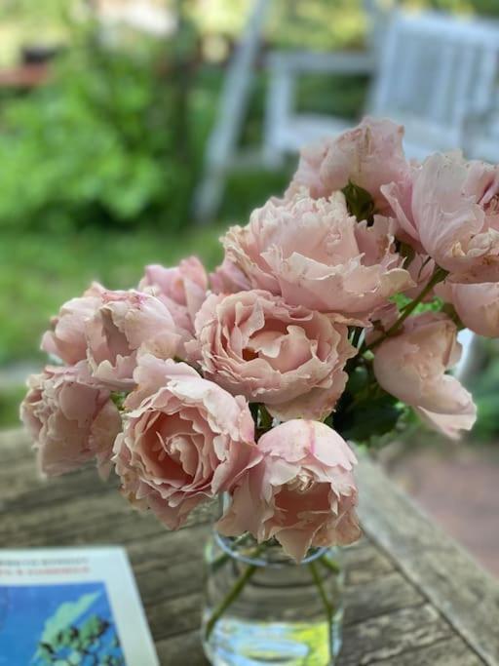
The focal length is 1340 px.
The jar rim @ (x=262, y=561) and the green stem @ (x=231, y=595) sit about 4 centimetres from each other.
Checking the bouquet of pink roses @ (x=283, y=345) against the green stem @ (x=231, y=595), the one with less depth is the bouquet of pink roses.
